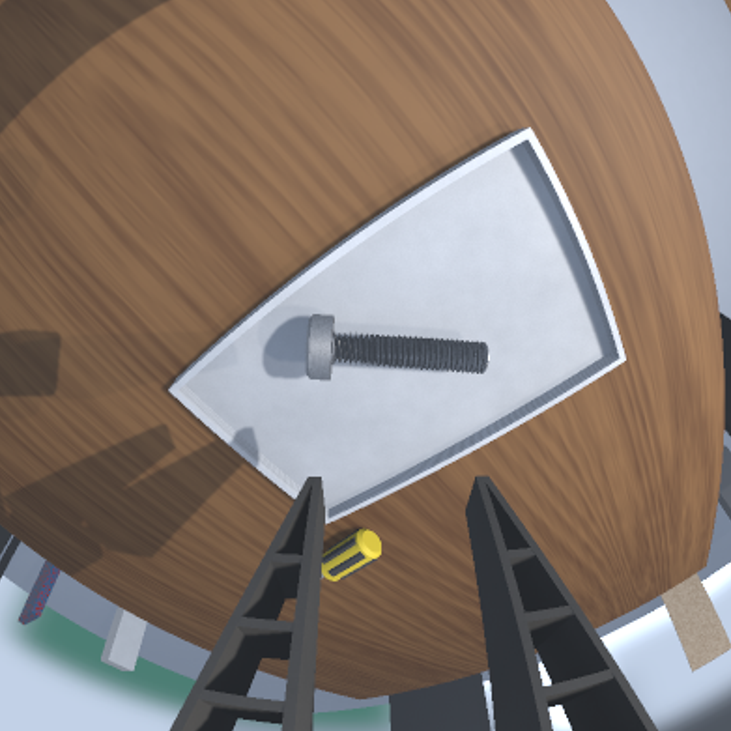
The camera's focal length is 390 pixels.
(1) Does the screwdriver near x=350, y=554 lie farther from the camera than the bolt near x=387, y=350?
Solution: yes
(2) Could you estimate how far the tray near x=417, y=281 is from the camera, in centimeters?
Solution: The tray near x=417, y=281 sits about 18.1 centimeters away.
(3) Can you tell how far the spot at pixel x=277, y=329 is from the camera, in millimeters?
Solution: Estimated at 192 millimeters.
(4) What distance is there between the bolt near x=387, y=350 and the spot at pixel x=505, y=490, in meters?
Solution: My estimate is 0.156 meters.
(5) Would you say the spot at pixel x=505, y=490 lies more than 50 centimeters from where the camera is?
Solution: no
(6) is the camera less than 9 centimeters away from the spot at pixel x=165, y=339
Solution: no
